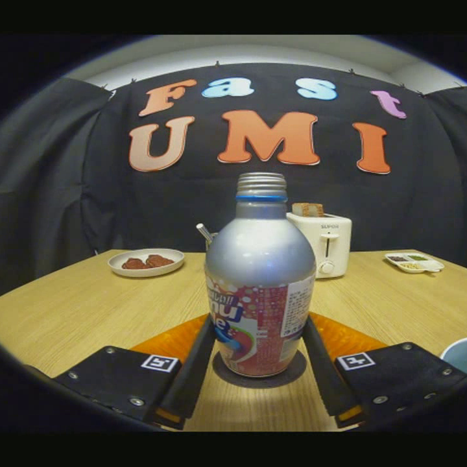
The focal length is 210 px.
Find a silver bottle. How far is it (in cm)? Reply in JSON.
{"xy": [259, 255], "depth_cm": 10.2}
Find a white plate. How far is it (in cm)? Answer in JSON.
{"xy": [172, 255], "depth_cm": 56.7}
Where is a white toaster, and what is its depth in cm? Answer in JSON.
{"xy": [325, 231], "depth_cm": 41.7}
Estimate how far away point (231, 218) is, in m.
0.776
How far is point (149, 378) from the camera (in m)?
0.061
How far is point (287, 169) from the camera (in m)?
0.723
